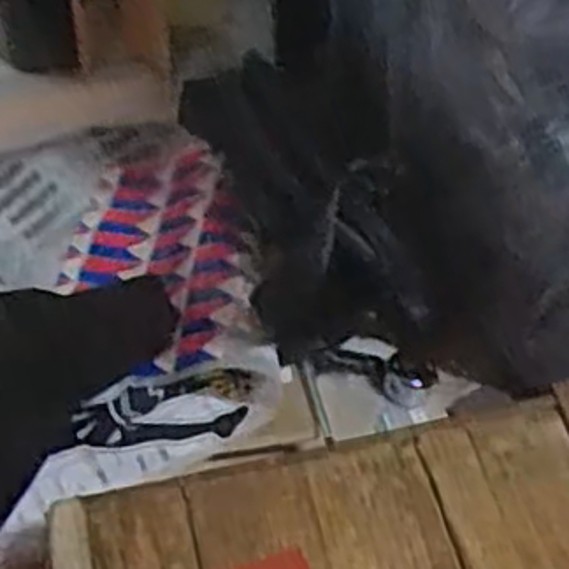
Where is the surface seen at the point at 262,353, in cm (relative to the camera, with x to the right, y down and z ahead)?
(-1.9, 5.9, 95.3)

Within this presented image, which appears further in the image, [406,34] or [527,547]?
[406,34]

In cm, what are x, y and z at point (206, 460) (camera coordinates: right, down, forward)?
(-6.7, 15.0, 95.3)

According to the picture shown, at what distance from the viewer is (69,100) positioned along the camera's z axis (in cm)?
119.5

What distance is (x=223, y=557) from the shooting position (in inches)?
32.73

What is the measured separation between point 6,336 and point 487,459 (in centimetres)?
47.5

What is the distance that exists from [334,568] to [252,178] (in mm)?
437

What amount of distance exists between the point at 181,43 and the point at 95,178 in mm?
178

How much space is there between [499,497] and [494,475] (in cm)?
2.0

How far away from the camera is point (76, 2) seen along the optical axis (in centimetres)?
110.0

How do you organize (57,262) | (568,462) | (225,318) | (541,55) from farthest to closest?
(57,262)
(225,318)
(568,462)
(541,55)

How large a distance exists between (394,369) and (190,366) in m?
0.190

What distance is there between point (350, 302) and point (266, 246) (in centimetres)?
12.9

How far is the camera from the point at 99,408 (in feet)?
3.275

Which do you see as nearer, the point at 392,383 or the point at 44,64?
the point at 392,383

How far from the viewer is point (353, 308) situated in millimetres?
969

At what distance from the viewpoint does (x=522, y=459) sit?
88.1 cm

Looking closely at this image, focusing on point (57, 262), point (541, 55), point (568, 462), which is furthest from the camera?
point (57, 262)

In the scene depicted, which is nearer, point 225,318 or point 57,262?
point 225,318

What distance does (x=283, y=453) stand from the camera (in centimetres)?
91.7

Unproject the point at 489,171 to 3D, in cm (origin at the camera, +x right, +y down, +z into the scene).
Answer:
(17.2, -9.6, 92.8)

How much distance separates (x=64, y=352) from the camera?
3.463 feet

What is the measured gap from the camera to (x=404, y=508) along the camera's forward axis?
854 mm
